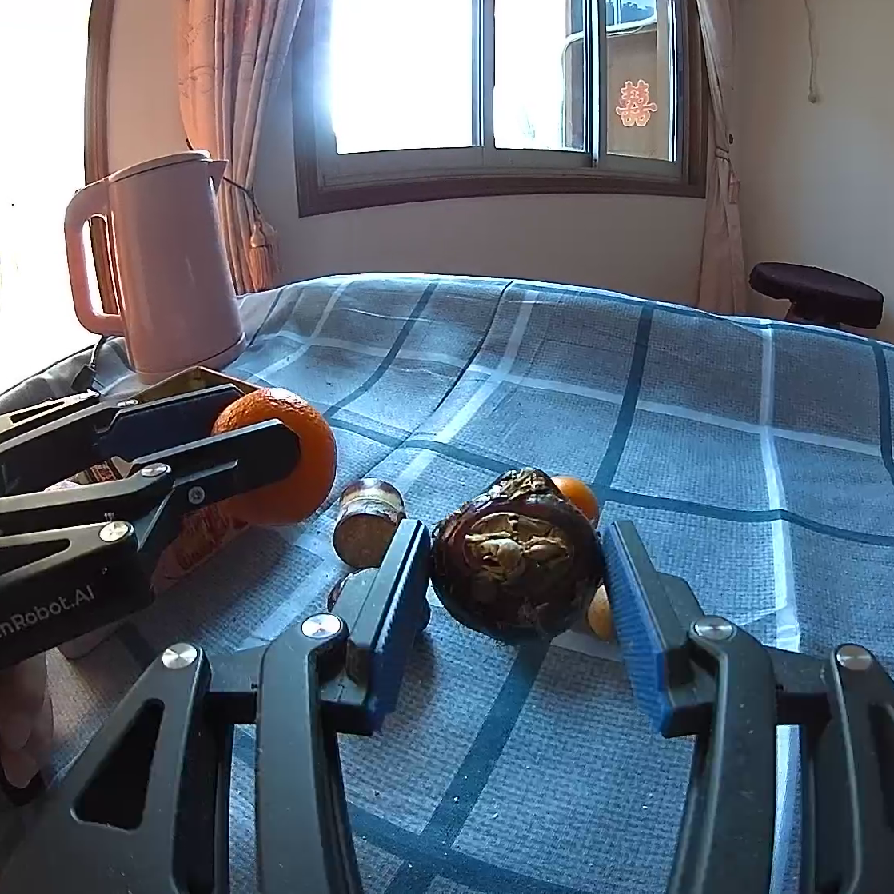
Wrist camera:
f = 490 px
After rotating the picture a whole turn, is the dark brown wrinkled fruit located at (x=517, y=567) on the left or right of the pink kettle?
right
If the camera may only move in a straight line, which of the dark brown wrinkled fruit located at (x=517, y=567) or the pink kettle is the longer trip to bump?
the pink kettle
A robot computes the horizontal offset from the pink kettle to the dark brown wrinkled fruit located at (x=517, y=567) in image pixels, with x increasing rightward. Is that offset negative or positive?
positive
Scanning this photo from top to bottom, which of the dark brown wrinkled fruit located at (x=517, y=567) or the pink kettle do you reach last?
the dark brown wrinkled fruit
